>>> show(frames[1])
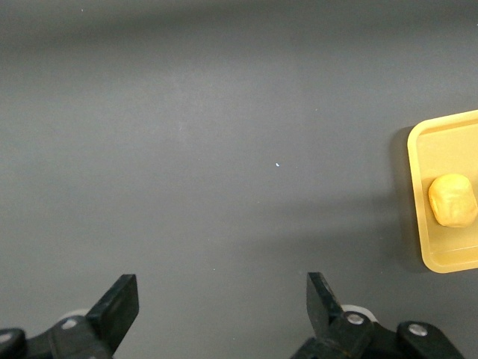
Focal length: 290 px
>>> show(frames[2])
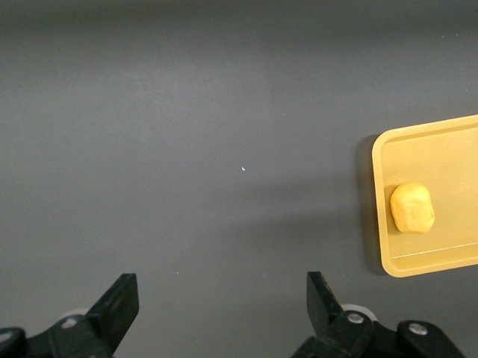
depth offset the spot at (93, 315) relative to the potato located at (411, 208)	-13.9 in
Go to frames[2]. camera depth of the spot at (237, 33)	18.1 in
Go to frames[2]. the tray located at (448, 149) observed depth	19.5 in
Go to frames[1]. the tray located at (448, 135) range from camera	19.0 in
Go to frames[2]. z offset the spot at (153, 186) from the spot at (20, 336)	15.6 in
